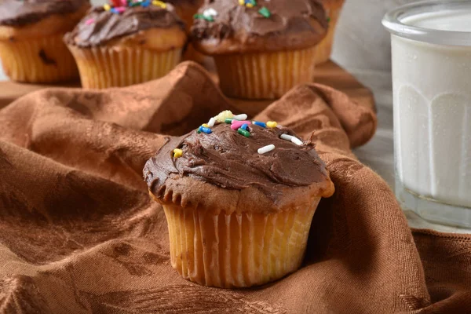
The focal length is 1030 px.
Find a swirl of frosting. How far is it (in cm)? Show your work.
Location: (239, 162)
Endpoints: (148, 161), (324, 166)
Size in pixels = sqrt((324 - 148)**2 + (166 - 161)**2) = 176 px
Real size ~ 6.8 cm
Depth = focal length * real size / size in pixels = 1030 * 6.8 / 176 = 39.8 cm
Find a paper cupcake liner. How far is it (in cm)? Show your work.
Location: (237, 245)
Endpoints: (171, 246), (306, 242)
Size in pixels = sqrt((306 - 171)**2 + (246 - 242)**2) = 135 px
Real size ~ 5.3 cm
Depth = focal length * real size / size in pixels = 1030 * 5.3 / 135 = 40.4 cm
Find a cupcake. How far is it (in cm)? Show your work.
Location: (238, 199)
Endpoints: (170, 239), (316, 155)
Size in pixels = sqrt((316 - 170)**2 + (239 - 155)**2) = 168 px
Real size ~ 6.5 cm
Depth = focal length * real size / size in pixels = 1030 * 6.5 / 168 = 39.9 cm
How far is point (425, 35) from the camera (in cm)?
42.5
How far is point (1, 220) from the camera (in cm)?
44.6
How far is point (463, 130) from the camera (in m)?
0.435
